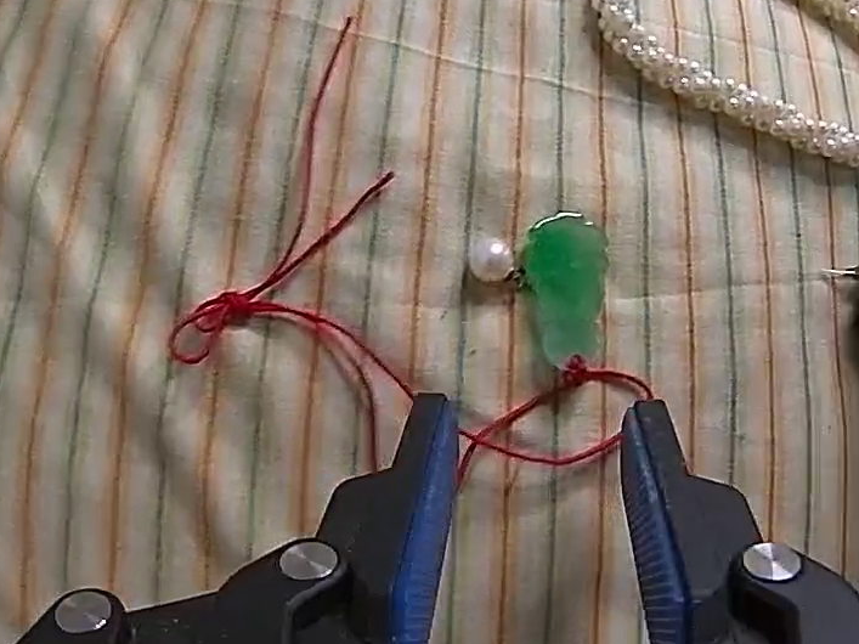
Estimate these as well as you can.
Query: Which direction of camera yaw, right or left, would take the green jade pendant farther from the middle of the image?
Result: left
Query: Which half of the photo should I crop off to keep the green jade pendant, left or right?
Result: left
